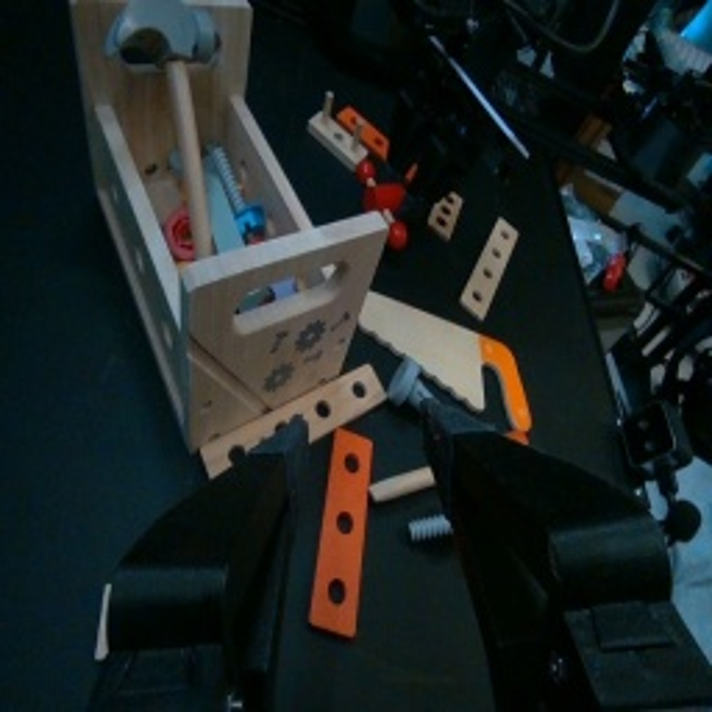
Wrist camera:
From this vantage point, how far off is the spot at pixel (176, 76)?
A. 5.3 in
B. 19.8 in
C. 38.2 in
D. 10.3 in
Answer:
D. 10.3 in
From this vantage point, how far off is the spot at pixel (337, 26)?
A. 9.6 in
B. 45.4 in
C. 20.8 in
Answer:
C. 20.8 in
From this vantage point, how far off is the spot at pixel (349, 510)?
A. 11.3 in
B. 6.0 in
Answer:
A. 11.3 in
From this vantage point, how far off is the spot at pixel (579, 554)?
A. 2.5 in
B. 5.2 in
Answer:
A. 2.5 in
